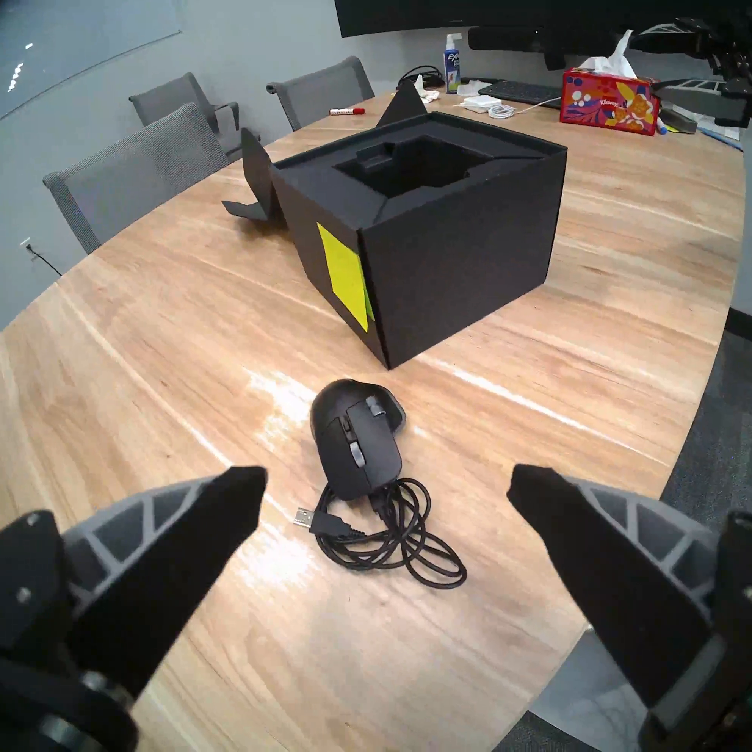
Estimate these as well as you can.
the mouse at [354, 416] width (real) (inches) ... 3
